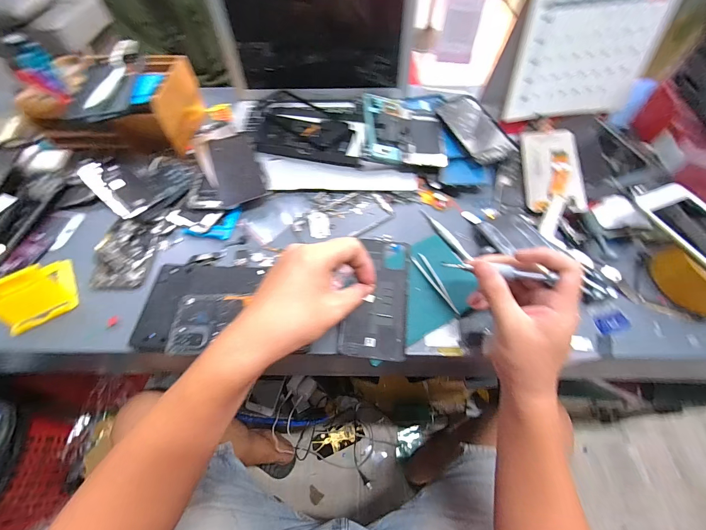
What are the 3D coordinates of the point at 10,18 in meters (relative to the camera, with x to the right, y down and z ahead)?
(-1.801, -1.294, 1.616)

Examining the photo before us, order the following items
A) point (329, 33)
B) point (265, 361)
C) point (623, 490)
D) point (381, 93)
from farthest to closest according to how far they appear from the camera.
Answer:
point (623, 490) → point (329, 33) → point (381, 93) → point (265, 361)

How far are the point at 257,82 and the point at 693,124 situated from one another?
908 millimetres

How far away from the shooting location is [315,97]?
0.566 m

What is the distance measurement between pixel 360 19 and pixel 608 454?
1.368 meters

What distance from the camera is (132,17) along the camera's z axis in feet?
2.606

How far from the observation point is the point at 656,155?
464 mm

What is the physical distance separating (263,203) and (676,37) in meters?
0.734

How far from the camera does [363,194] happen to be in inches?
18.74

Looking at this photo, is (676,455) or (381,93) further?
(676,455)

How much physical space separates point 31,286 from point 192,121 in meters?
0.354

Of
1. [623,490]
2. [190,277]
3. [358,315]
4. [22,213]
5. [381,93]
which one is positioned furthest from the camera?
[623,490]

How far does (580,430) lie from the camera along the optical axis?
94.4cm

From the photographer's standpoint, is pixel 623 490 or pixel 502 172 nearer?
pixel 502 172

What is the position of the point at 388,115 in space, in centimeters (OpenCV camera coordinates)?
(6.1, -25.8, 53.2)

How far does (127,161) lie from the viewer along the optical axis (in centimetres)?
50.2

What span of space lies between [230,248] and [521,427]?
1.334 ft

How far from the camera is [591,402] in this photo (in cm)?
74.7

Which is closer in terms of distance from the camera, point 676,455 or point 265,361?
point 265,361

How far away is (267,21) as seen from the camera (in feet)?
2.519

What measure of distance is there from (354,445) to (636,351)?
31.63 inches

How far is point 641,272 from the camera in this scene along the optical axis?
394 millimetres

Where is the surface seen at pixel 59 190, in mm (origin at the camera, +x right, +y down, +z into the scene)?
(-443, -112, 465)
